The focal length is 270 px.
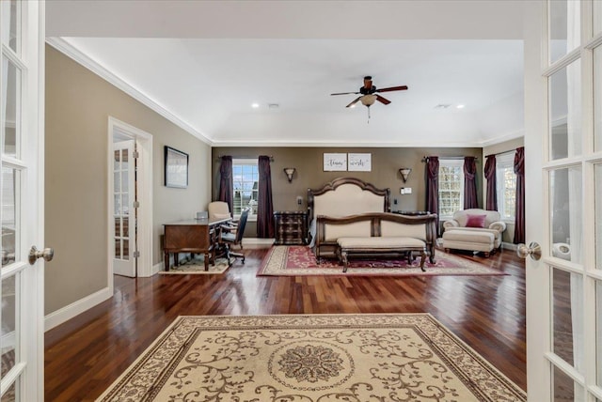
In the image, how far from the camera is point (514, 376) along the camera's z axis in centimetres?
171

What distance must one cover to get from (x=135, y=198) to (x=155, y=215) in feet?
1.23

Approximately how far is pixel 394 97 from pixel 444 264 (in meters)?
3.12

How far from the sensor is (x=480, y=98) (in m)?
5.23

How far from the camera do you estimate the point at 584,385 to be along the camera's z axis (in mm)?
774

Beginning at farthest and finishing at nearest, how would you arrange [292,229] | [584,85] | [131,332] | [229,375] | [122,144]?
1. [292,229]
2. [122,144]
3. [131,332]
4. [229,375]
5. [584,85]

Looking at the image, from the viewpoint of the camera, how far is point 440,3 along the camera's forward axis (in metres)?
1.90

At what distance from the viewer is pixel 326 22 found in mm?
2043

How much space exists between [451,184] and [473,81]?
10.7 feet

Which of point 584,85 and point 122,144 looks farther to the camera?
point 122,144

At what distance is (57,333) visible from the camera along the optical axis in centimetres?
224

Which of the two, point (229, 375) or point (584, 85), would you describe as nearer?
point (584, 85)

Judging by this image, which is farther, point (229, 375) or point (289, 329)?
point (289, 329)

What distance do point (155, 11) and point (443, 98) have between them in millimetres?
5019

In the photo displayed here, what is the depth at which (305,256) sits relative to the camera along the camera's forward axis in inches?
202

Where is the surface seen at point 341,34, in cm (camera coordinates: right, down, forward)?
(32, -132, 218)

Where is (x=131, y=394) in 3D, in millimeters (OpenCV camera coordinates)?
(-963, 1096, 1558)

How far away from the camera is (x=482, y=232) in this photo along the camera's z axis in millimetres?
5305

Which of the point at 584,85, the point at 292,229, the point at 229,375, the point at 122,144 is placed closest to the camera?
the point at 584,85

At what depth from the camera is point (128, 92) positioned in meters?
3.43

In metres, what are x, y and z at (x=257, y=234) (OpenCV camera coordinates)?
(-1.07, 0.82, 6.72)

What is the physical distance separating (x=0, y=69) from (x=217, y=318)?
2.28 metres

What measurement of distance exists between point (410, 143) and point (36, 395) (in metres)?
7.27
